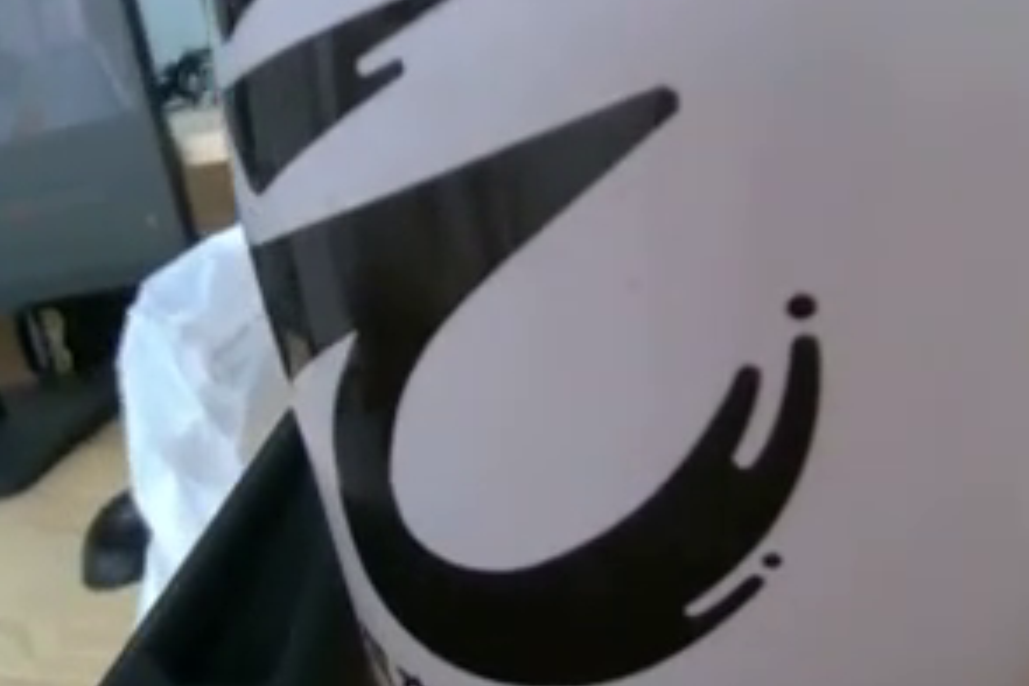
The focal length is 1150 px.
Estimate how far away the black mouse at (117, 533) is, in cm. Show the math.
Actual size ≈ 5.1 cm
Endpoints: (108, 588), (124, 492)
Size in the image = √((124 − 108)² + (588 − 492)²) = 97 px
Distance from the camera = focal length × actual size / size in the image = 1150 × 5.1 / 97 = 60.5 cm
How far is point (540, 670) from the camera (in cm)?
7.5
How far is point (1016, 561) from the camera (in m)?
0.070
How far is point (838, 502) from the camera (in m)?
0.066
